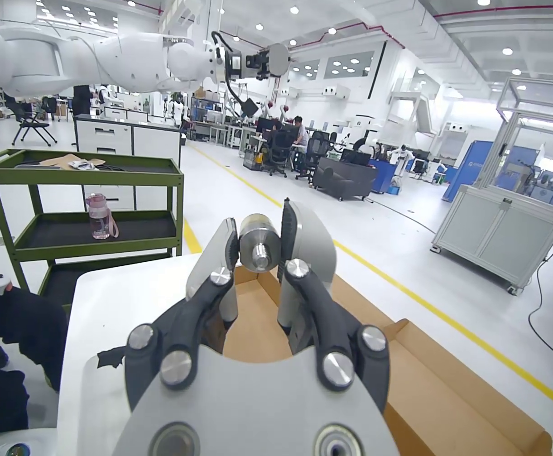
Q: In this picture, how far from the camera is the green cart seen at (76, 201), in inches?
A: Looks like 73.4 in.
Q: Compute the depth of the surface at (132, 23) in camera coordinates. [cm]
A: Maybe 467.3 cm.
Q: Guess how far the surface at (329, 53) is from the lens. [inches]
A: I'd say 224.6 in.
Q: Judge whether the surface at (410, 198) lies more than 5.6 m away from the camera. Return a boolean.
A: False
